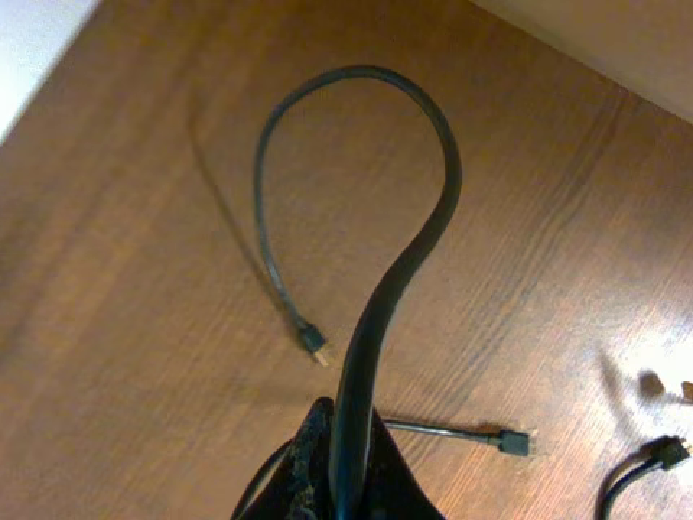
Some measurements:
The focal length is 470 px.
> So how far away from us is point (218,119) in this picture?
375 mm
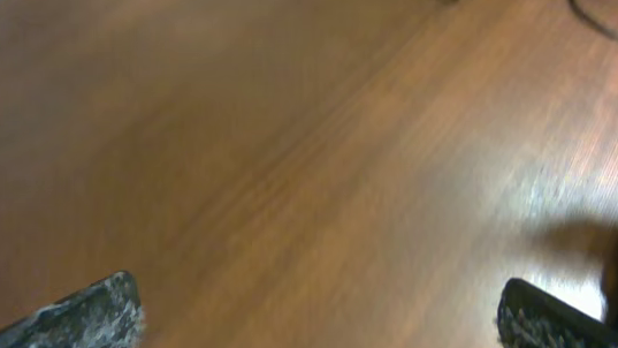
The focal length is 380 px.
> So how far away from us is point (96,301) in this picture?
79 mm
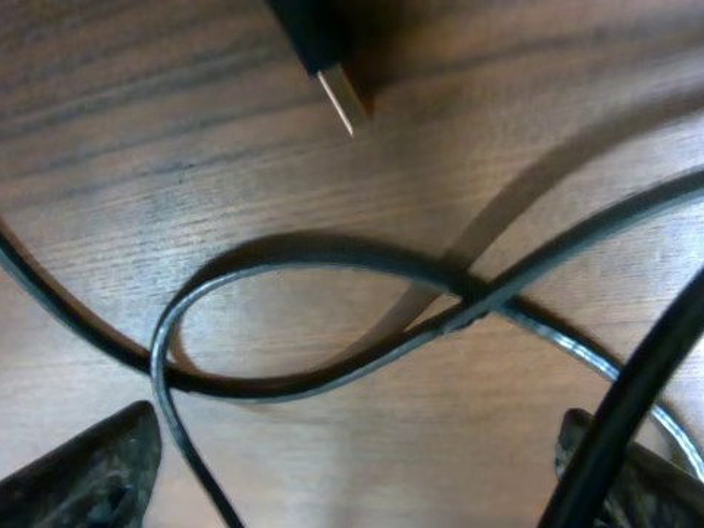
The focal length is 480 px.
> So how far away from us is point (135,236) in this picture?
143 mm
